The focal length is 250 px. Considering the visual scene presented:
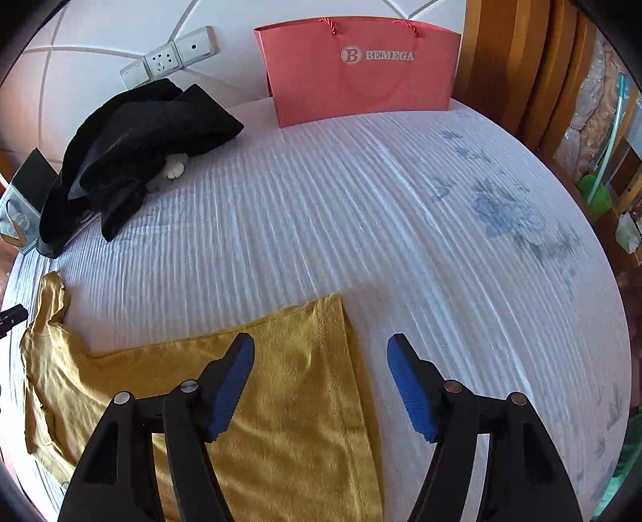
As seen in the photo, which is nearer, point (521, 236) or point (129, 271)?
point (521, 236)

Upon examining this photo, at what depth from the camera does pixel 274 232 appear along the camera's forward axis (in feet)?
0.696

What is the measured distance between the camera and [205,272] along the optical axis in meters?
0.200

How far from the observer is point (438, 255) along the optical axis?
0.615ft

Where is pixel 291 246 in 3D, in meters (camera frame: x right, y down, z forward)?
(-0.023, -0.020, 0.204)

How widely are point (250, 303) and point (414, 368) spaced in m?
0.133

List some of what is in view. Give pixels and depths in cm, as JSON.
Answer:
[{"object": "red paper bag", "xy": [361, 68], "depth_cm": 23.2}]

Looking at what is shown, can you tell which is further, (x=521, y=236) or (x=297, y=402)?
(x=521, y=236)

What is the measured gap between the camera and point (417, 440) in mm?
127

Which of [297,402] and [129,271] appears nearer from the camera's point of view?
[297,402]

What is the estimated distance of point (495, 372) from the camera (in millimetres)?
139

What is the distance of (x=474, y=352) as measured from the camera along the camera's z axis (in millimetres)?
149

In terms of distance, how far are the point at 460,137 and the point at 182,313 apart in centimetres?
39.2

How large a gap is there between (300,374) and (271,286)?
71 millimetres

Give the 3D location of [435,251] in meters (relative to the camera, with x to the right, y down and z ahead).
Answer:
(0.097, -0.017, 0.190)

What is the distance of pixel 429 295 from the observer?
173 mm

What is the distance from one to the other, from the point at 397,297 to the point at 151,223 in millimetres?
274

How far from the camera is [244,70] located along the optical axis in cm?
41.9
